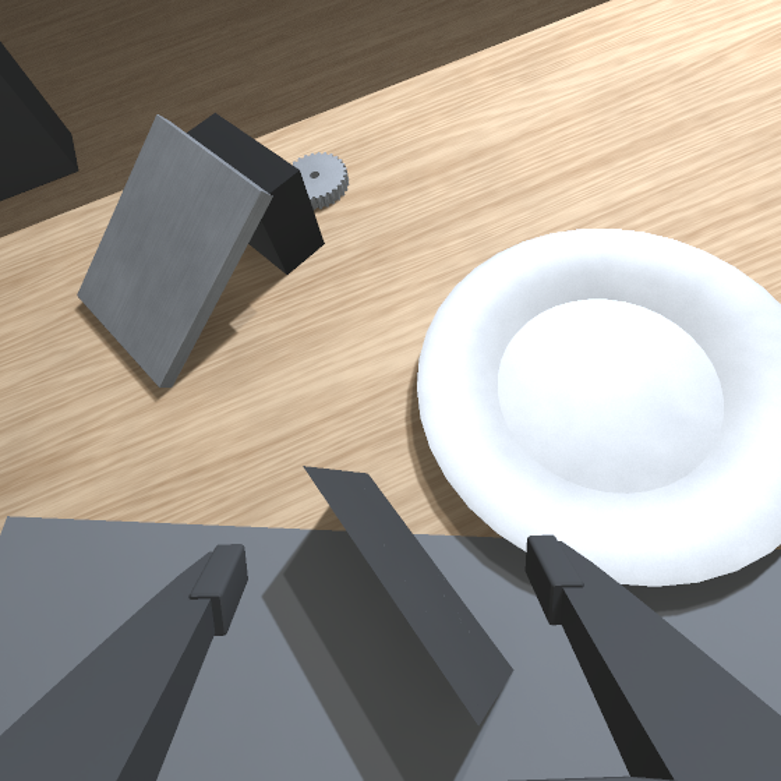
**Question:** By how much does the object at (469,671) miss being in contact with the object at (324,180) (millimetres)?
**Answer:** 191 millimetres

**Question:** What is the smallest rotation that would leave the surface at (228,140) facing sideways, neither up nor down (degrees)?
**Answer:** 90°

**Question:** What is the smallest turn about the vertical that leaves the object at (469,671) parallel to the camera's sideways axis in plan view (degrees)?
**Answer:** 54°

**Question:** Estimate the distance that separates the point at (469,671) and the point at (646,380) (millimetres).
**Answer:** 167 millimetres

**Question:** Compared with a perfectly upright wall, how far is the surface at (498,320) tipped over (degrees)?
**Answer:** 69°

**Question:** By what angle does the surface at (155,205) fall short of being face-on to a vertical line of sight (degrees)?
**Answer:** 31°

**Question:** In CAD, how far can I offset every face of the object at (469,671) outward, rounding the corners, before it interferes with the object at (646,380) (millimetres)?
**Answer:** 30 millimetres

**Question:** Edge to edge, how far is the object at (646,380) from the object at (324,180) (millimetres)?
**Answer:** 117 millimetres

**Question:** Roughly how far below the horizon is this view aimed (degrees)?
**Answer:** 63°

